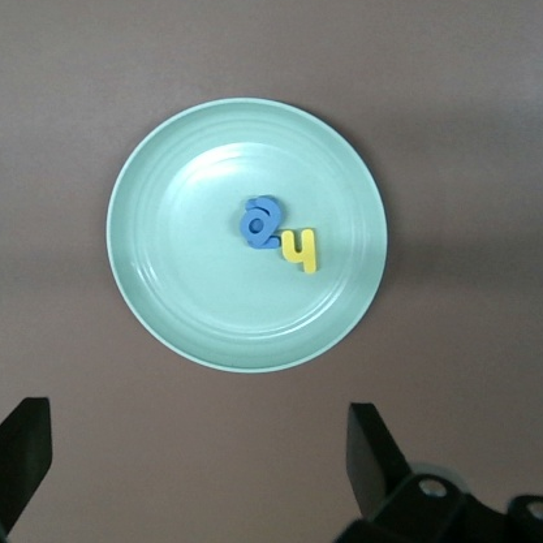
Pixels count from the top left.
[request] Set the gripper width for the green plate: how wide is it?
[reply] 19.8 cm.
[request] Please report the distance between the lens and the green plate.
[reply] 38.8 cm.
